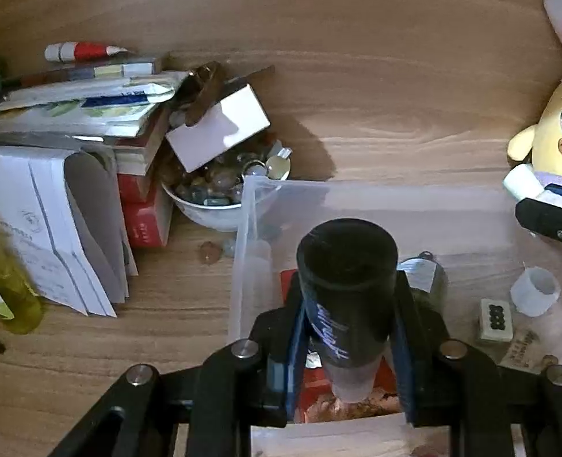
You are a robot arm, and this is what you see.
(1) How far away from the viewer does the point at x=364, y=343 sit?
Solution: I'd estimate 9.7 cm.
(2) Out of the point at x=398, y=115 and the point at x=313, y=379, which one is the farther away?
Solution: I think the point at x=398, y=115.
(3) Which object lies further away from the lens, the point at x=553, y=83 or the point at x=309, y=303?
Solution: The more distant is the point at x=553, y=83.
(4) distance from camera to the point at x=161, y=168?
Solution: 25.9 cm from the camera.
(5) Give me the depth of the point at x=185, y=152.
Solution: Depth: 24.8 cm.
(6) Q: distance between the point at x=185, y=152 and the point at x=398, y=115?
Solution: Around 21.4 cm, point to point.
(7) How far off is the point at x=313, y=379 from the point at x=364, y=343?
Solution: I get 9.8 cm.
